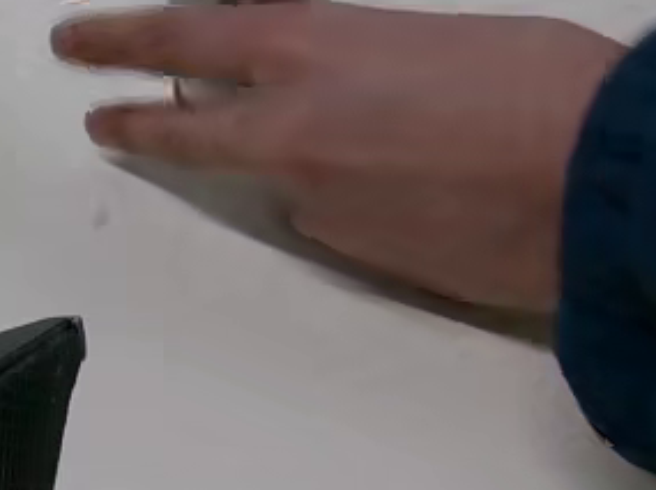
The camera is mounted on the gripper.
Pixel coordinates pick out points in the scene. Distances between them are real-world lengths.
dist the spot at pixel (x=185, y=77) to the spot at pixel (x=159, y=162) = 4 cm
distance from the spot at pixel (x=10, y=376) to the spot at pixel (x=374, y=155) = 15 cm
Distance (the spot at pixel (x=397, y=389), the spot at pixel (x=139, y=19)) = 13 cm
distance from camera to the spot at pixel (x=397, y=389) = 23 cm
range to the spot at pixel (x=139, y=19) = 26 cm
less depth (the spot at pixel (x=231, y=235) vs the spot at pixel (x=374, y=155)) = the spot at pixel (x=374, y=155)
camera-nearest of the spot at pixel (x=159, y=162) and the spot at pixel (x=10, y=376) = the spot at pixel (x=10, y=376)
